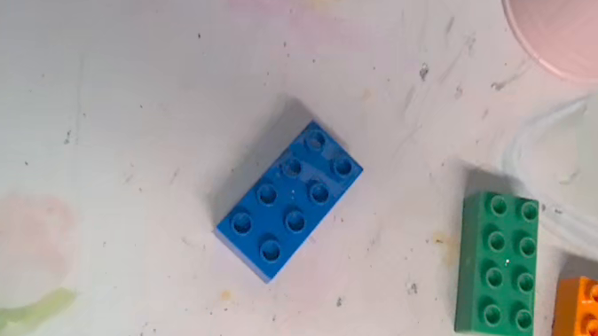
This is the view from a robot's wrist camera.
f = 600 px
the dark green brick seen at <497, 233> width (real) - 3.7 centimeters
